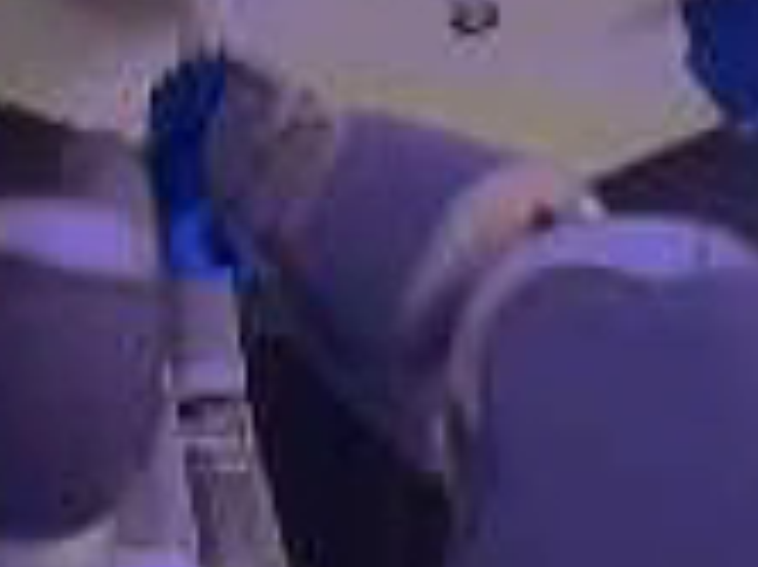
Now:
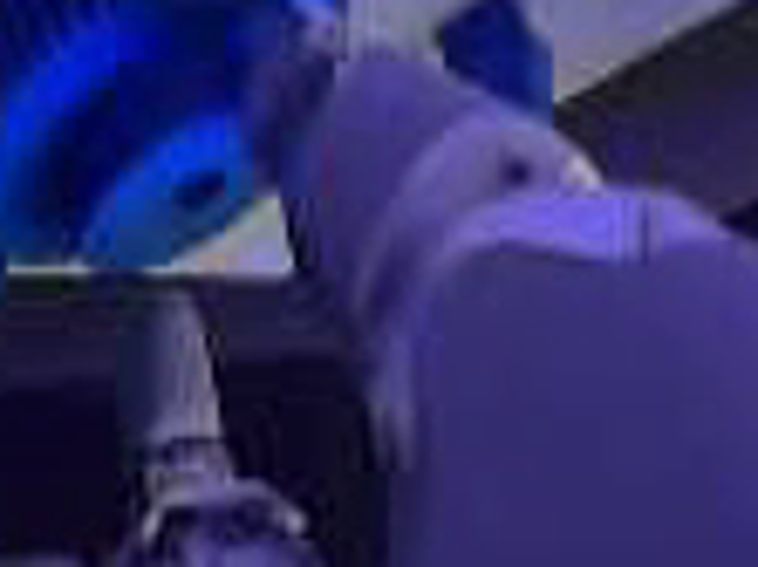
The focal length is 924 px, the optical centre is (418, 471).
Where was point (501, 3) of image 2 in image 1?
out of view
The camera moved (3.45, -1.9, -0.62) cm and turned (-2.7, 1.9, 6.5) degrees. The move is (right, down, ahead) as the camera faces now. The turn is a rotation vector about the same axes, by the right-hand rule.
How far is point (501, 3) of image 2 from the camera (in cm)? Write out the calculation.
In image 1: out of view, so can't triangulate
Depth ≈ 16.9 cm
